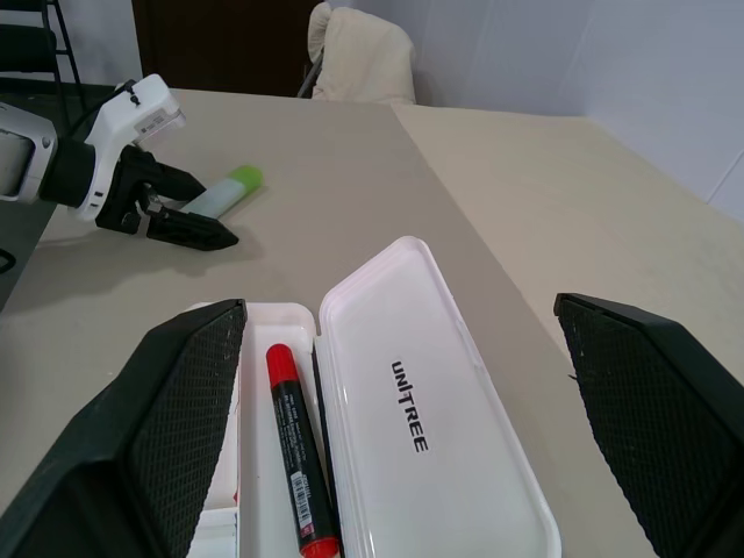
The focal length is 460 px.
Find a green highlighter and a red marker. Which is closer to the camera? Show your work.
Green highlighter: pixel (244, 180), depth ≈ 46.3 cm
Red marker: pixel (310, 506), depth ≈ 22.3 cm
Comparison: 22.3 < 46.3
Answer: red marker
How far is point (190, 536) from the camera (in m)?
0.07
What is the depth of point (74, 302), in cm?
32.3
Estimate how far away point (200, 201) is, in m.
0.41
